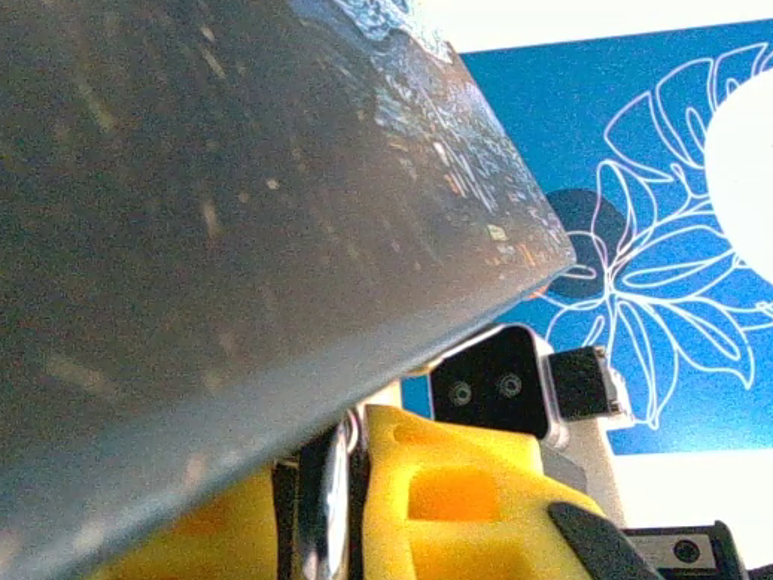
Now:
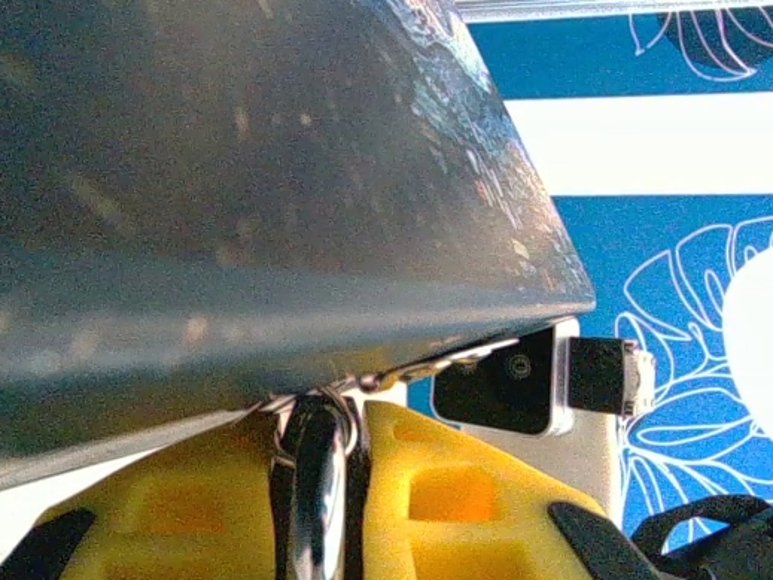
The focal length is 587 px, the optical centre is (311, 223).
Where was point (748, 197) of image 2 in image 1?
[729, 27]
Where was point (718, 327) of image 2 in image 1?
[700, 165]
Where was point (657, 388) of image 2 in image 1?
[640, 234]
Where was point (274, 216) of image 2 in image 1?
moved
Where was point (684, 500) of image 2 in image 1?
[669, 337]
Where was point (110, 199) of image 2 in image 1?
moved
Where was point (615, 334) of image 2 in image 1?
[598, 183]
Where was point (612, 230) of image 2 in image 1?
[590, 76]
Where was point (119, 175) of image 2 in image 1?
moved
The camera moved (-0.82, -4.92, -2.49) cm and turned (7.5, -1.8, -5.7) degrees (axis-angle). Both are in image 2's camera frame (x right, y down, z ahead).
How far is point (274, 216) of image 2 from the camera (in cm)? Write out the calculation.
Match in image 1: it moved, so can't triangulate
Estimated depth ≈ 5.6 cm
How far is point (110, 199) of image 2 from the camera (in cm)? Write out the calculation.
Match in image 1: it moved, so can't triangulate
Estimated depth ≈ 4.3 cm
